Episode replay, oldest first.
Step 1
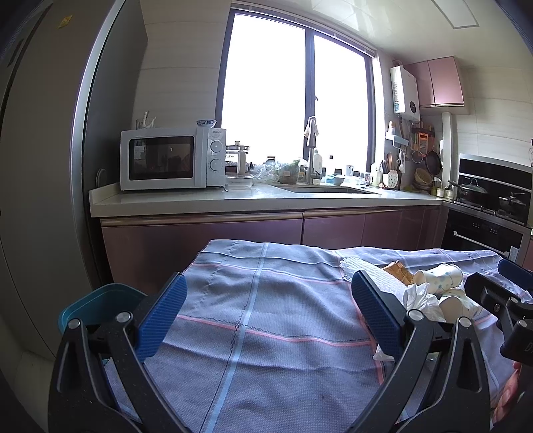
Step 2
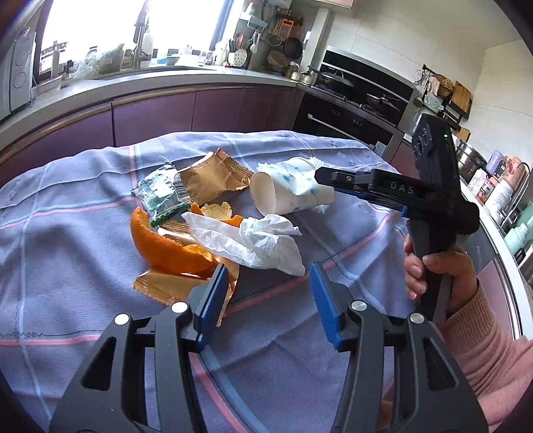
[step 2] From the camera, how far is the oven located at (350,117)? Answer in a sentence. Along the camera's viewing axis, the oven located at (350,117) is 1.31 m out.
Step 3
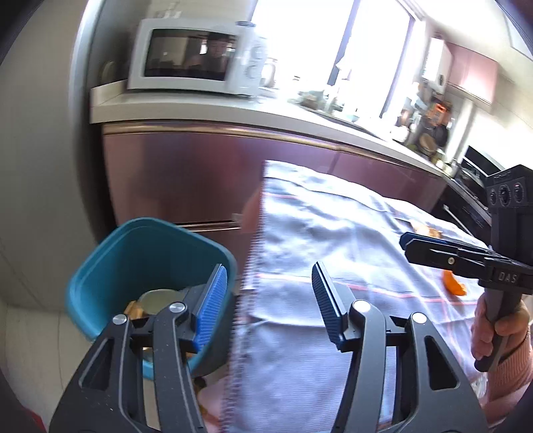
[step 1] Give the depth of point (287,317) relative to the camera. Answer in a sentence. The camera's distance to point (287,317) comes out to 0.25 m.
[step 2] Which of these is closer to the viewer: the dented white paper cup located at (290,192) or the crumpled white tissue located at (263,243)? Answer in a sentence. Between the dented white paper cup located at (290,192) and the crumpled white tissue located at (263,243), the one that comes first in depth is the crumpled white tissue.
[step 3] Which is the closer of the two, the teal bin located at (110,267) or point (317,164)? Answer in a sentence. From the camera's viewpoint, the closer of the teal bin located at (110,267) and point (317,164) is the teal bin located at (110,267).
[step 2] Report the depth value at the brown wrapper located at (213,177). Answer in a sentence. The distance from the camera to the brown wrapper located at (213,177) is 0.22 m.
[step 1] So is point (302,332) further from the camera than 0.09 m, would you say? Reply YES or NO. YES
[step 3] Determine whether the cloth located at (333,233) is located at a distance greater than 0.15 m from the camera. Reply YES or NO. YES
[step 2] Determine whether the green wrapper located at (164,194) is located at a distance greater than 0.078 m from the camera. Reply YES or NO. YES
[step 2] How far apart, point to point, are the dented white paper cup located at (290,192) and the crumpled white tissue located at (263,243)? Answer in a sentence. From the dented white paper cup located at (290,192) to the crumpled white tissue located at (263,243) it is 0.08 m.
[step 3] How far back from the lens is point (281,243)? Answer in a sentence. The depth at point (281,243) is 0.22 m.
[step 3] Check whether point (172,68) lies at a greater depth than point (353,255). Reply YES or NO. YES
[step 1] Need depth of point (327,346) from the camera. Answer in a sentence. From the lens, point (327,346) is about 0.19 m away.
